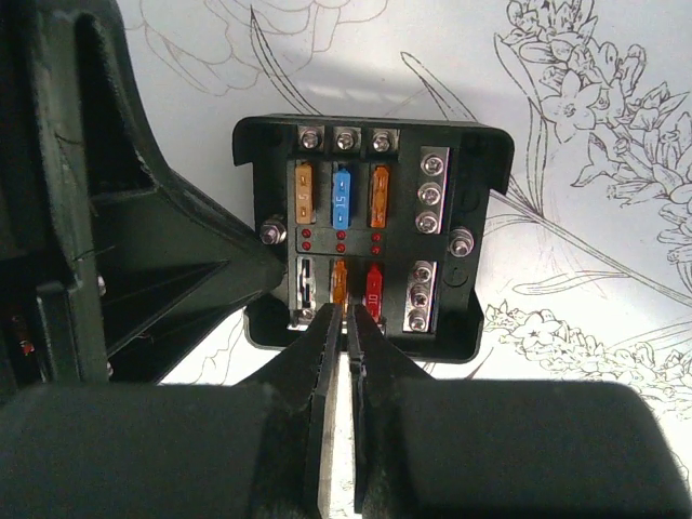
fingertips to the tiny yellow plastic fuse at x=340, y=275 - 0.6 in.
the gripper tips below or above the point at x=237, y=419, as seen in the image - Above.
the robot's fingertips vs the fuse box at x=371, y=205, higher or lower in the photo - Lower.
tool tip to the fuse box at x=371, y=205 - 1.6 in.
